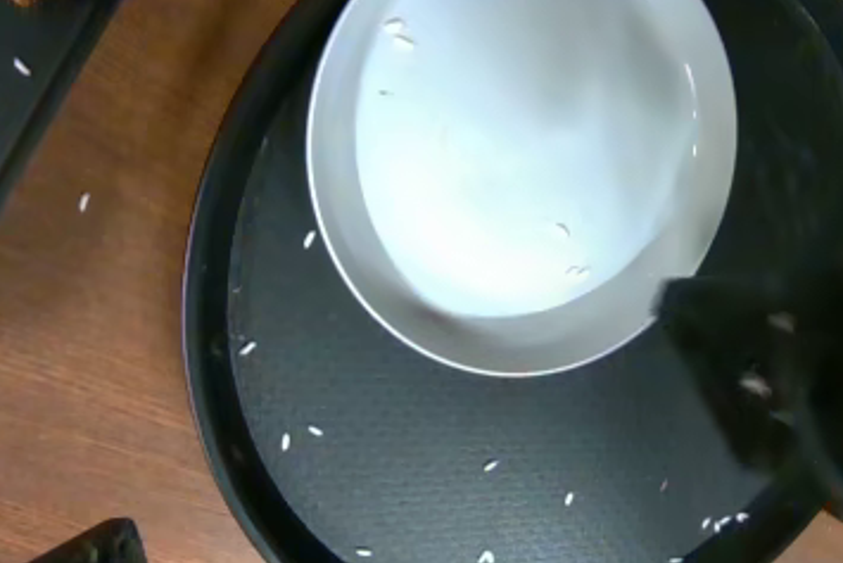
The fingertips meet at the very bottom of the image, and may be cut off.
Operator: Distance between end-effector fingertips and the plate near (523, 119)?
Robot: Approximately 24.3 centimetres
